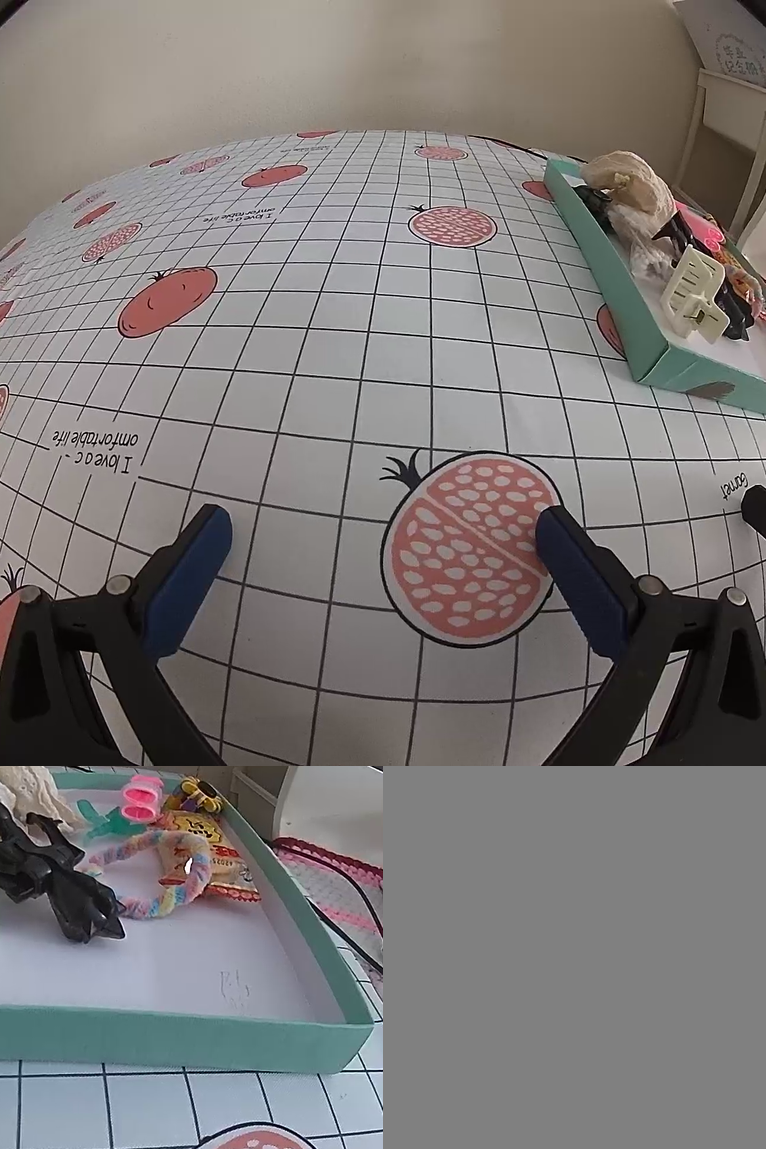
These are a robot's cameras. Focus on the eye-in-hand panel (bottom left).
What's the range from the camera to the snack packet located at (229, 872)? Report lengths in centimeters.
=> 23.7 centimeters
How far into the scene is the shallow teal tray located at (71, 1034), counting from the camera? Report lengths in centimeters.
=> 12.6 centimeters
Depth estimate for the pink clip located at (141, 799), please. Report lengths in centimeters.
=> 25.5 centimeters
